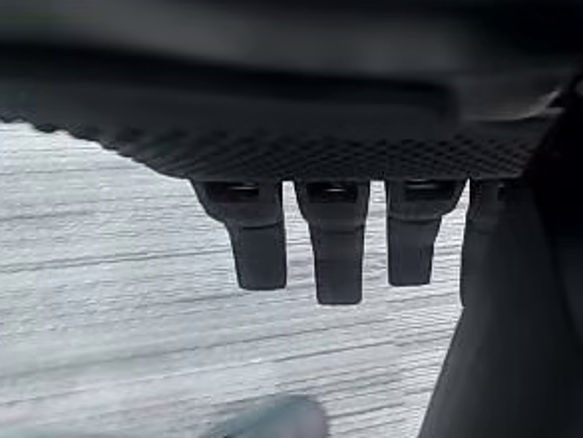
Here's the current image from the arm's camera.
(1) Need depth of point (299, 122) from the camera. (Unit: centimeters) No need to be exact.
Solution: 7 cm
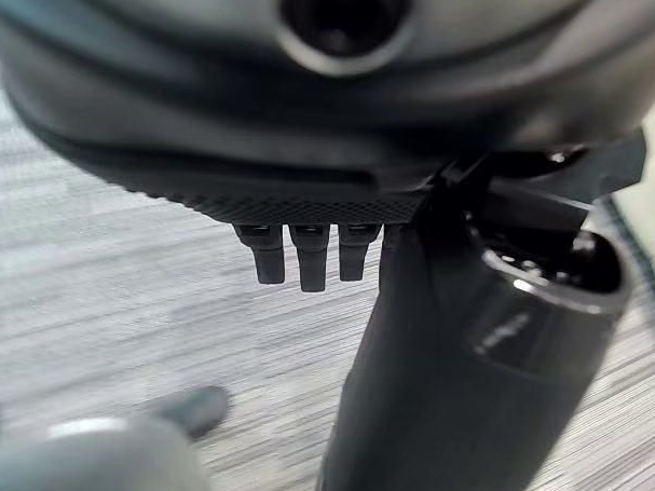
(2) Need depth of point (137, 393) from the camera. (Unit: centimeters) No need to be exact.
Solution: 47 cm
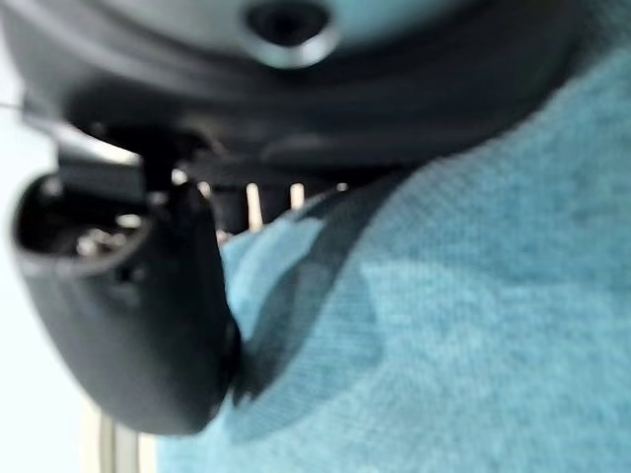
(3) Need depth of point (341, 248) from the camera. (Unit: centimeters) No need to be exact.
Solution: 8 cm
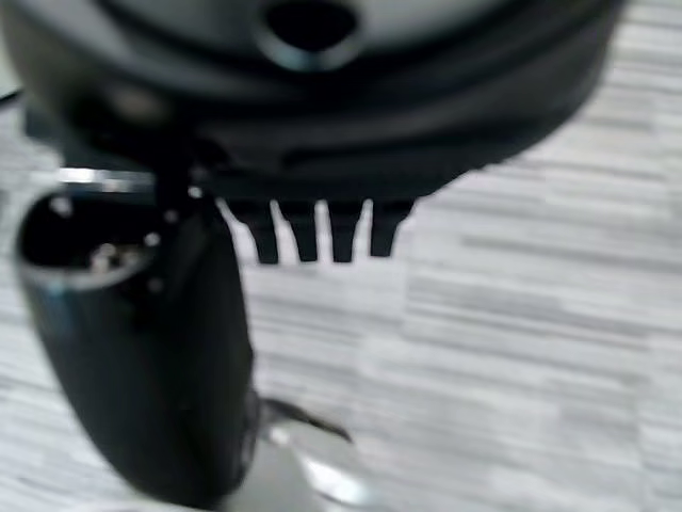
(4) Need depth of point (34, 32) from the camera. (Unit: centimeters) No need to be exact.
Solution: 5 cm
